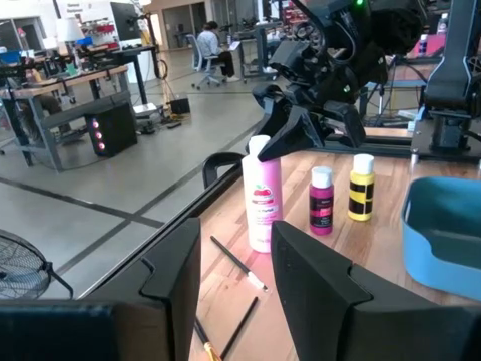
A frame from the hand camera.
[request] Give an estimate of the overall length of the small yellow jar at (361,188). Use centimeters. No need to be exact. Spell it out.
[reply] Ten centimetres
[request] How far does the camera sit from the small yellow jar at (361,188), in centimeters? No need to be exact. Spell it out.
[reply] Forty-seven centimetres
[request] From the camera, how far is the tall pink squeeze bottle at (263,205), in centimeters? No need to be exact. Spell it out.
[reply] Forty-three centimetres
